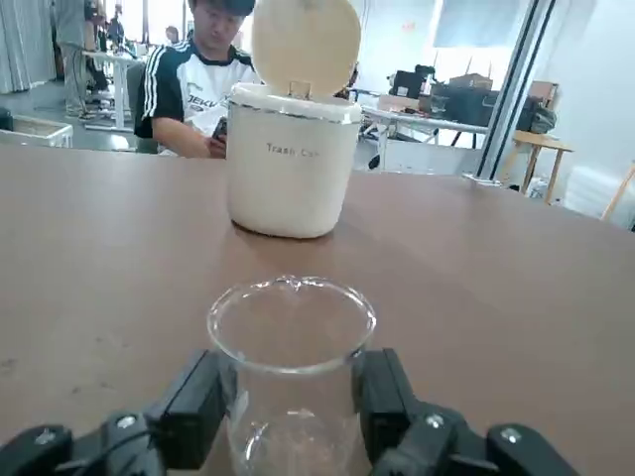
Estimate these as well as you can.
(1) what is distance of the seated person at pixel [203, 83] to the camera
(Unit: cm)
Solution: 126.7
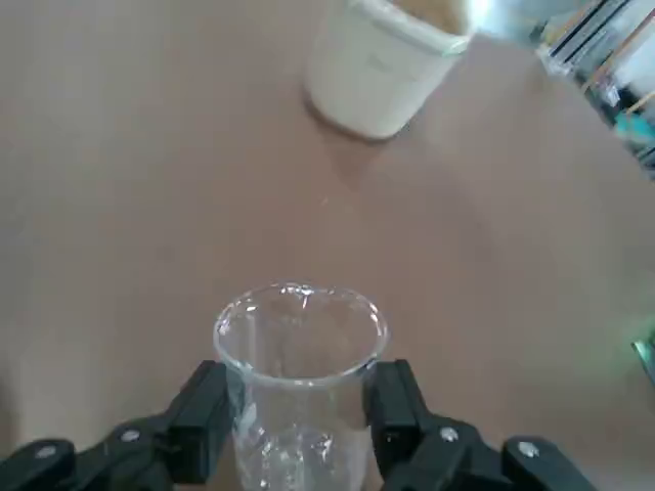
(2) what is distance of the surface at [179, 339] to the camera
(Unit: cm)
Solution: 26.5
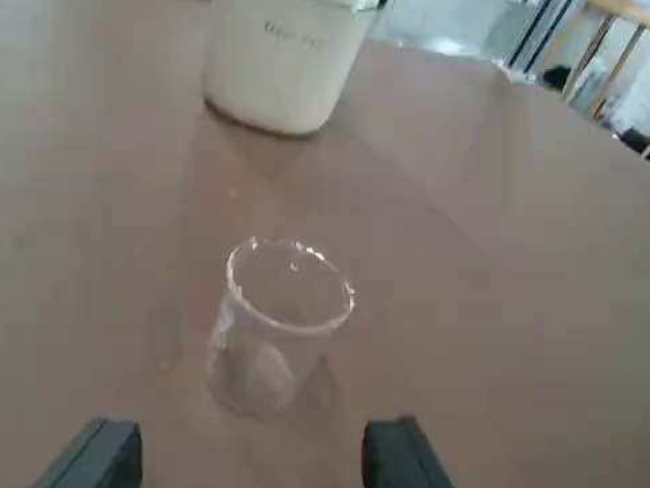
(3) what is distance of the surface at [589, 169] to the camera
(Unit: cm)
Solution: 67.6
